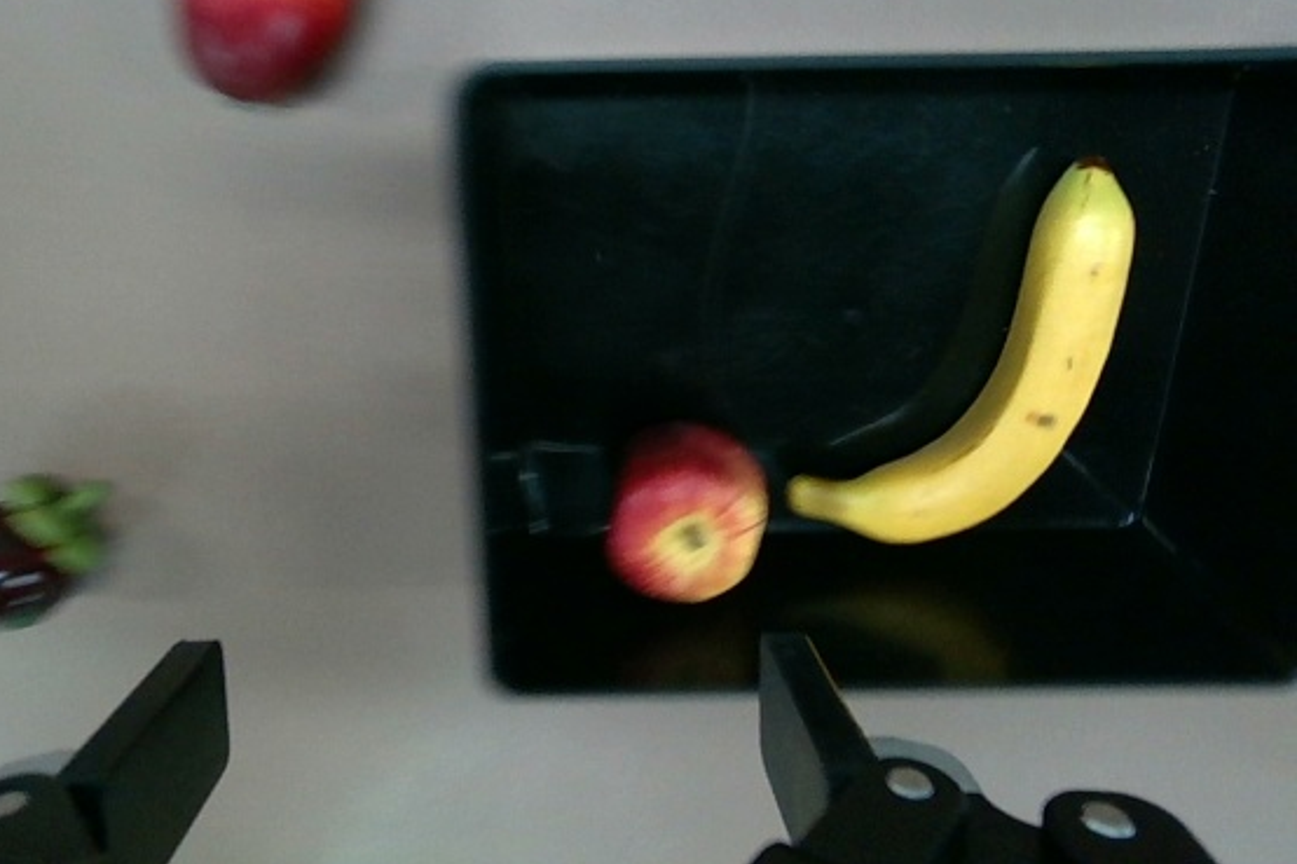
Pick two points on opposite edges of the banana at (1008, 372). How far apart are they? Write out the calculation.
Real size ≈ 16.8 cm
Endpoints: (863, 535), (1135, 231)
Size in pixels = √((1135 − 863)² + (535 − 231)²) = 408 px
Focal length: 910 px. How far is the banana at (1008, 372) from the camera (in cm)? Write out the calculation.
Depth = focal length × real size ÷ size in pixels = 910 × 16.8 ÷ 408 = 37.5 cm
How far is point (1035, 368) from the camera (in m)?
0.37
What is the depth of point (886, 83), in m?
0.37
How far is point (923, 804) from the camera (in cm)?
10.0
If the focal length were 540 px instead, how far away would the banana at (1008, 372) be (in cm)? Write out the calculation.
Depth = focal length × real size ÷ size in pixels = 540 × 16.8 ÷ 408 = 22.2 cm
